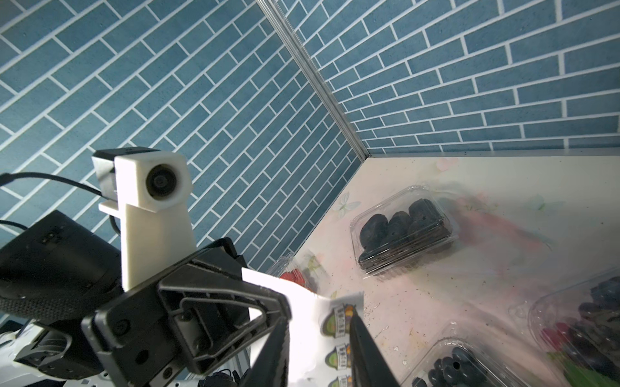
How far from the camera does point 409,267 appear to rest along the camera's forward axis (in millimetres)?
468

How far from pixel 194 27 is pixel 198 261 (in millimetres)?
649

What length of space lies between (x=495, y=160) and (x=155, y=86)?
0.83 metres

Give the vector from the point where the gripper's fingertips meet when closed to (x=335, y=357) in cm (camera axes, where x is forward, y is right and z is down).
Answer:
(1.8, 1.1, 2.6)

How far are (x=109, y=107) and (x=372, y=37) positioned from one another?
24.99 inches

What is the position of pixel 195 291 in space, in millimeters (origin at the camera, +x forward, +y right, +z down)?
(127, -68, 49)

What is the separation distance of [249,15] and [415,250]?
71.8 centimetres

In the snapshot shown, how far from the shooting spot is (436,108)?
1.839 ft

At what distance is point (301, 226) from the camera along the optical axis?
32.07 inches

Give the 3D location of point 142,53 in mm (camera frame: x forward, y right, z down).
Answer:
(513, -402, -323)

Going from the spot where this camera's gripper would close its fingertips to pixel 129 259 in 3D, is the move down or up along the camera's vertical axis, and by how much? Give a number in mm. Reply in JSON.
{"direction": "up", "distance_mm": 18}

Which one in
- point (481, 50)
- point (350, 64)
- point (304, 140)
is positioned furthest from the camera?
point (304, 140)

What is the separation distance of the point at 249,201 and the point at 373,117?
0.48 meters

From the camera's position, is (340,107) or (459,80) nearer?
(459,80)

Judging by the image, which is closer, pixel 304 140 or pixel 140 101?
pixel 140 101

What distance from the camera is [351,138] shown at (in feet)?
2.78

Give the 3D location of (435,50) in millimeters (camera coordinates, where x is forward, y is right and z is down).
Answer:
(464, 261, -299)

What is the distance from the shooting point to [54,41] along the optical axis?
0.44 meters

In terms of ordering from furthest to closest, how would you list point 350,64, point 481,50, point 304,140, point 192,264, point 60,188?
1. point 304,140
2. point 350,64
3. point 60,188
4. point 481,50
5. point 192,264

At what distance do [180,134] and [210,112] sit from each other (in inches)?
3.89

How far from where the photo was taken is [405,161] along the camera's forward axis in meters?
0.71

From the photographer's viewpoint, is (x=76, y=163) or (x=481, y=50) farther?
(x=76, y=163)

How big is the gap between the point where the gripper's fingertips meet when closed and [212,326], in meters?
0.08

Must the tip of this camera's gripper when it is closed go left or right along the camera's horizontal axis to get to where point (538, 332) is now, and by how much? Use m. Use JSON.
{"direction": "right", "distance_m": 0.306}

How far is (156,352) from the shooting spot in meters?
0.13

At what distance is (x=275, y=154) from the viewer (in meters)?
0.72

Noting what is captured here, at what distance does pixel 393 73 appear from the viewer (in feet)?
1.84
